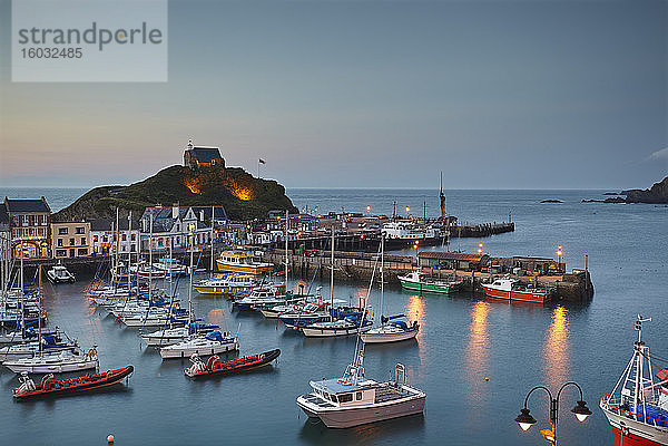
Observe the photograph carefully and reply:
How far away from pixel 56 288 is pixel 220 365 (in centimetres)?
3168

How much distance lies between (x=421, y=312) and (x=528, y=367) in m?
14.2

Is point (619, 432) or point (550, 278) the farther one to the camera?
point (550, 278)

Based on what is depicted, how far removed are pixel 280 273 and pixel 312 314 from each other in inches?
1024

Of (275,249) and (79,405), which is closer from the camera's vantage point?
(79,405)

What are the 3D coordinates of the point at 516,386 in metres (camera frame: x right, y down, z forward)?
(8.58, 7.68, 30.39)

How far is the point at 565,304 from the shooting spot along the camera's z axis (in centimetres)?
5000

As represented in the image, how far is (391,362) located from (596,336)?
15.0m

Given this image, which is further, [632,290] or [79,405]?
[632,290]

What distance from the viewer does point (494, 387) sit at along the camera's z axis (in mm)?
30188

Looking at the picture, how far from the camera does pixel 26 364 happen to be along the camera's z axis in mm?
30562

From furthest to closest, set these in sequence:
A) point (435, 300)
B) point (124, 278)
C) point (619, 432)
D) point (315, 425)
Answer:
1. point (124, 278)
2. point (435, 300)
3. point (315, 425)
4. point (619, 432)

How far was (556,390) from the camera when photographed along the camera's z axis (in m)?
29.8

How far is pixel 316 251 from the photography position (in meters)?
77.4

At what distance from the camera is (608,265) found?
75.1m

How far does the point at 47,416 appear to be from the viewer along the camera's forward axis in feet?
86.2

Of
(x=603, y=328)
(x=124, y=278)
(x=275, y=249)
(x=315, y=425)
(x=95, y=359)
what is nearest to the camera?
(x=315, y=425)

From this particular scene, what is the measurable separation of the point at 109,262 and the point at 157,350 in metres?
33.8

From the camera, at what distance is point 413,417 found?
25.9m

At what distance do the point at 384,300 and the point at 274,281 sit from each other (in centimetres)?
1386

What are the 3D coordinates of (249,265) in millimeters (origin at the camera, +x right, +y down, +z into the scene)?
(-8625, 4398, 66188)

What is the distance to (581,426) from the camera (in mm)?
25078

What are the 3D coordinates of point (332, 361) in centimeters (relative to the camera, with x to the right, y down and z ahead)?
(-9, 728, 3388)
